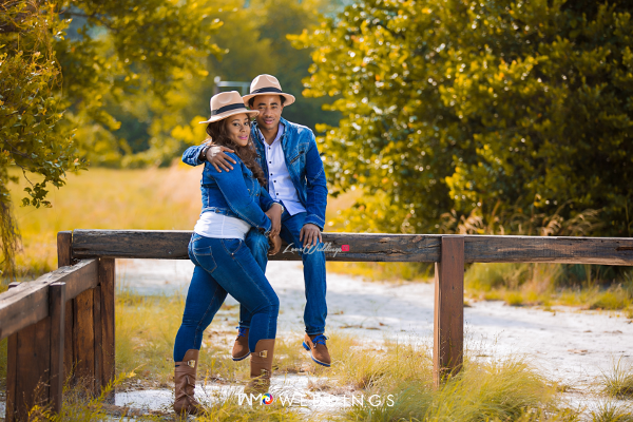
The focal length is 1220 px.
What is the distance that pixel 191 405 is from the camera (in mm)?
6703

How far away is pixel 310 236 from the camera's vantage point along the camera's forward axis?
7480 millimetres

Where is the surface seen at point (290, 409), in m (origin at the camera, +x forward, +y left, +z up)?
(6.67, 0.14, -1.09)

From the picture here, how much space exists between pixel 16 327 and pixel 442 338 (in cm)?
313

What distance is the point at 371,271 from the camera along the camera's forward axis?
61.5 ft

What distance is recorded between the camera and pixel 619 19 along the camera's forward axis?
47.7 ft

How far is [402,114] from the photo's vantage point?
17.6 metres

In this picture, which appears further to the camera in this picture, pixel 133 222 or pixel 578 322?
pixel 133 222

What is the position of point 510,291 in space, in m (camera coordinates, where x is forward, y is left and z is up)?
(15.41, -2.45, -1.02)

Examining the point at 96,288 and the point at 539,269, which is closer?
the point at 96,288

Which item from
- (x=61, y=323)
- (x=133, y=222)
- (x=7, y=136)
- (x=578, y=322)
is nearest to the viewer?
(x=61, y=323)

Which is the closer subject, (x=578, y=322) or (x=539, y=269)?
(x=578, y=322)

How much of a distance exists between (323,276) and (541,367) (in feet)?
7.89

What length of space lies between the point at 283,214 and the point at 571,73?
852 centimetres

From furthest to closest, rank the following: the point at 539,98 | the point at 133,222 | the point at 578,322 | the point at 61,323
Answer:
the point at 133,222 > the point at 539,98 > the point at 578,322 > the point at 61,323

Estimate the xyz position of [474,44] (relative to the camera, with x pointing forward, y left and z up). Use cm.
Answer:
(1623, -210, 221)

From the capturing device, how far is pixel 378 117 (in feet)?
59.9

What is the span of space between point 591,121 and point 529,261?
762 cm

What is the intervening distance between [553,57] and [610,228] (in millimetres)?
2353

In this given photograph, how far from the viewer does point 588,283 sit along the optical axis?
50.9 ft

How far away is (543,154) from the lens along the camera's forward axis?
1545 cm

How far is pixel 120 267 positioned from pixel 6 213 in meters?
9.17

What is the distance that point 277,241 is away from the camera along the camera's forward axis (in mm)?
7516
